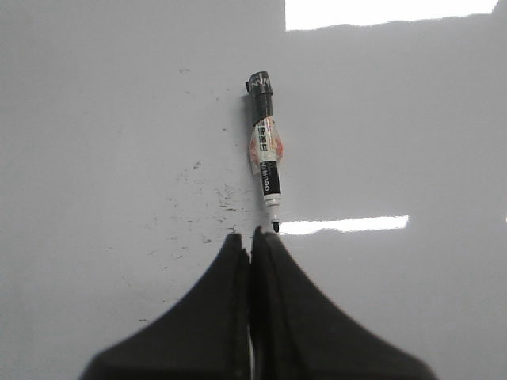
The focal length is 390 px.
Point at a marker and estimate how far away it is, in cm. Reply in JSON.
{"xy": [266, 148], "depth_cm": 32.0}
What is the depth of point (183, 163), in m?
0.346
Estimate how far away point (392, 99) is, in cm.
35.7
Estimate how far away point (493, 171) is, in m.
0.343
